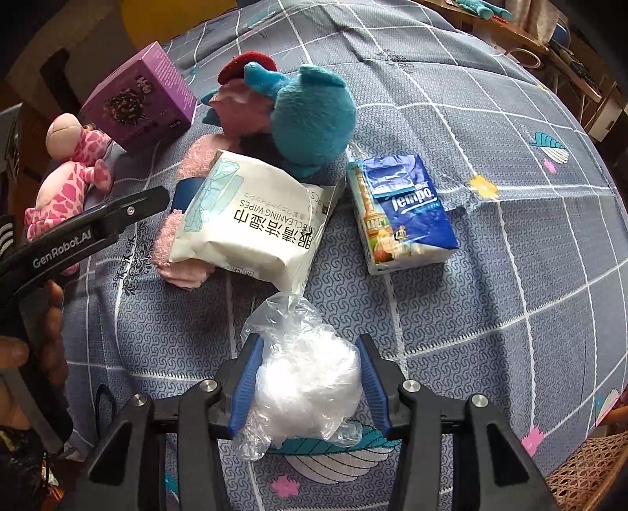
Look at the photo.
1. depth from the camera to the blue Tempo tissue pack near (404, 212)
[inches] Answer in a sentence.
The camera sees the blue Tempo tissue pack near (404, 212) at a depth of 4.9 in.
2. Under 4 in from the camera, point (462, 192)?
no
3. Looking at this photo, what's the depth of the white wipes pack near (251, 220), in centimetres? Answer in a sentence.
In this image, the depth of the white wipes pack near (251, 220) is roughly 13.4 cm.
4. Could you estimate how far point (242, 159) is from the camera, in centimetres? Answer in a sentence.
From the viewpoint of this photo, point (242, 159) is 13.5 cm away.
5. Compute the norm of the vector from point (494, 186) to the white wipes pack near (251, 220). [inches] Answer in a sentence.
Measured in 3D, the distance from point (494, 186) to the white wipes pack near (251, 220) is 7.5 in.
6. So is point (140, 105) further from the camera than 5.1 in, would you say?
yes
